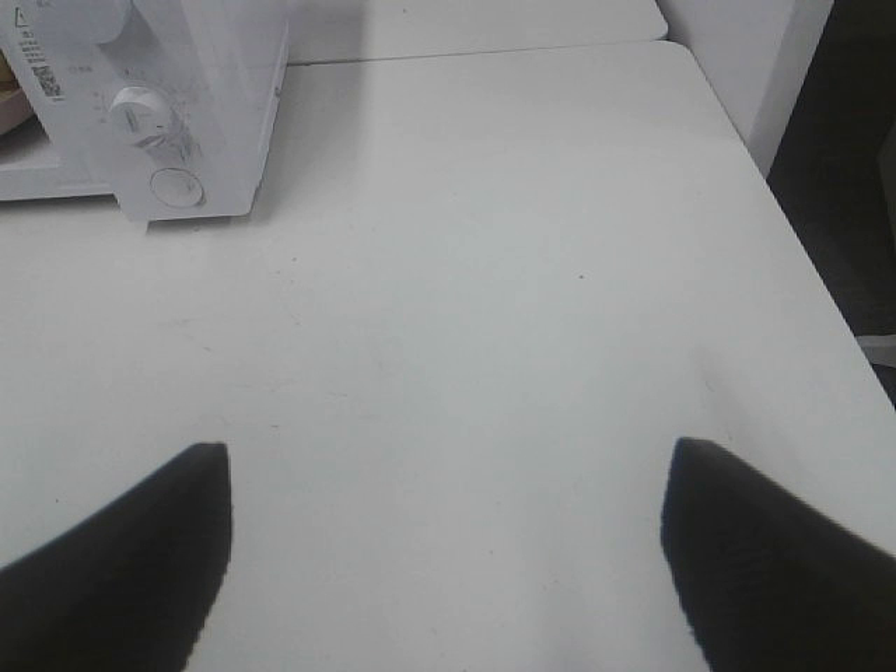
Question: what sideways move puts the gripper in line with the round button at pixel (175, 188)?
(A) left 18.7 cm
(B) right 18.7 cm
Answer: A

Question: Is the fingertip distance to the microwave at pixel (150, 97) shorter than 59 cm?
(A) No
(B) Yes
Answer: B

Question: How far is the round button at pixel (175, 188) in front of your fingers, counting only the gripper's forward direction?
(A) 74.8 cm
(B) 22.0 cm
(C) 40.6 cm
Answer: C

